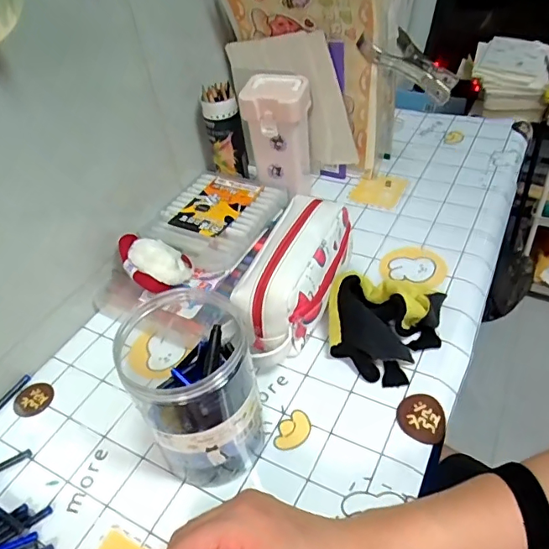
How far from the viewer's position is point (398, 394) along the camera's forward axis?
1.558 feet

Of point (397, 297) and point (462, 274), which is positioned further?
point (462, 274)

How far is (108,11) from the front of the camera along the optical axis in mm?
507

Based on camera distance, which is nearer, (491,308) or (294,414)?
(294,414)

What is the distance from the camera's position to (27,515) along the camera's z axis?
0.42 meters

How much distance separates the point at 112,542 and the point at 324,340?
27.4 cm

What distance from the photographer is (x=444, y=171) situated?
0.75 m

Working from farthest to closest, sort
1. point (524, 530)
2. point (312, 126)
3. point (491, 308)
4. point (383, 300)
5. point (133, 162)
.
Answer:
point (491, 308)
point (312, 126)
point (133, 162)
point (383, 300)
point (524, 530)

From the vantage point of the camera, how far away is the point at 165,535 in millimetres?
403

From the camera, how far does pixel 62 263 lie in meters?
0.57

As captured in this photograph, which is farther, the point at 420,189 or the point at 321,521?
the point at 420,189

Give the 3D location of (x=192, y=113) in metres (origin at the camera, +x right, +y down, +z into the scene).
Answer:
(-0.112, -0.220, 0.666)

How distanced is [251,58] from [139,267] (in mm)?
339

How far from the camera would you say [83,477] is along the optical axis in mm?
447

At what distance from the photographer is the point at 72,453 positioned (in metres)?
0.47

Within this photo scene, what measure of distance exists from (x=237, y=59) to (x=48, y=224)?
1.149 ft

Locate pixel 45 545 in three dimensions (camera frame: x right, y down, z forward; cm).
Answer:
(-19.0, 22.5, 40.4)

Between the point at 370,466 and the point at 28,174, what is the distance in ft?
1.46

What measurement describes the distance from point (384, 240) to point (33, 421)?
1.538 feet

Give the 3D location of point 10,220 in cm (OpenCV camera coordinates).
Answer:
(-28.4, -5.8, 52.3)

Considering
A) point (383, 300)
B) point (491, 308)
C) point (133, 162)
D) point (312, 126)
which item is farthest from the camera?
point (491, 308)

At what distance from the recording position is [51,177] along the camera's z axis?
52.2 cm

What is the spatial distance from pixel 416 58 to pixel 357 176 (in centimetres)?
18.8
